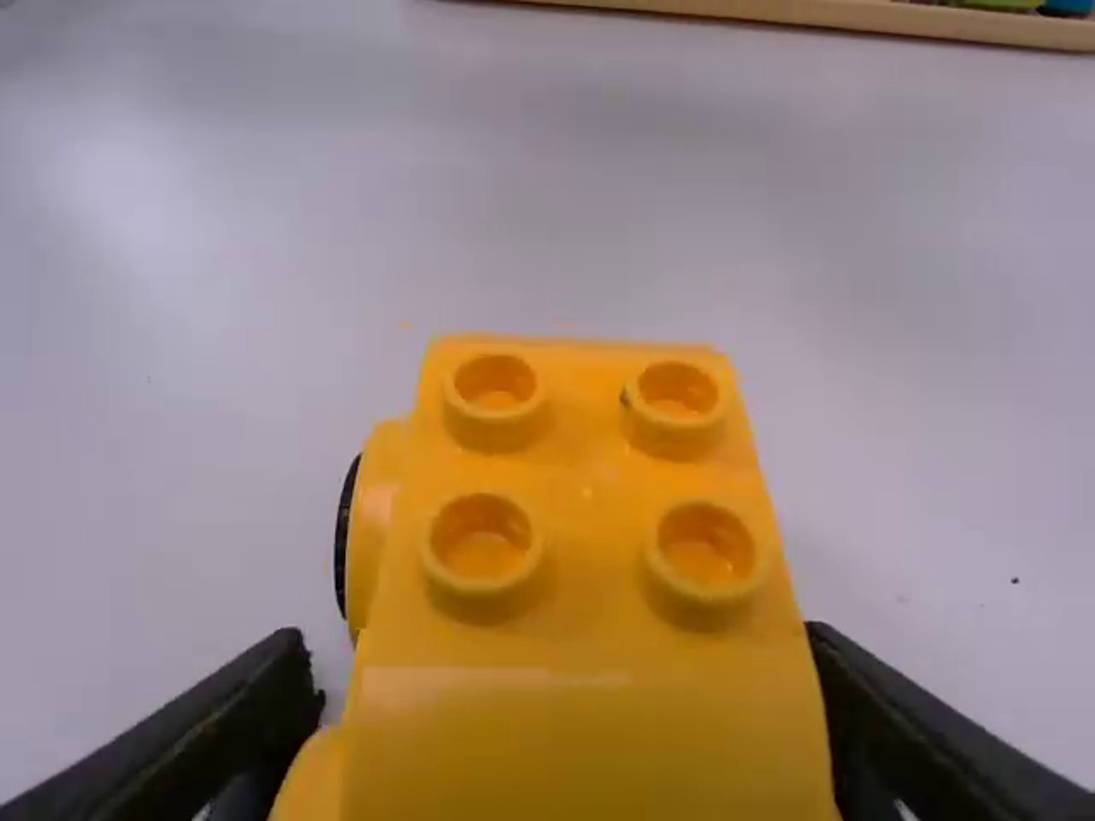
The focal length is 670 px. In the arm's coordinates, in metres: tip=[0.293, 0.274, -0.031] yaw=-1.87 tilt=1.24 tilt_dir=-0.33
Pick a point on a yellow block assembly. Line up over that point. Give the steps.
Yellow block assembly: at (575, 623)
Where the gripper would land: (554, 664)
Offset right in the image ≈ -0.001 m
Offset up in the image ≈ -0.012 m (measured in the arm's xy plane; from this camera angle, the point appears above the landing spot)
Image right, in the arm's axes = (cos(yaw), sin(yaw)) = (cos(-1.87), sin(-1.87)) = (-0.295, -0.956)
Image up, in the arm's axes = (-sin(yaw), cos(yaw)) = (0.956, -0.295)
Move = offset right × image right + offset up × image up = -0.001 × (-0.295, -0.956) + (-0.012) × (0.956, -0.295) = (-0.011, 0.004) m
New position = tip + move = (0.293, 0.274) + (-0.011, 0.004) = (0.282, 0.278) m
Distance to move = √((-0.011)² + 0.004²) = 0.012 m
Lined up to begin with (within 0.02 m)? 0.012 < 0.02, so yes
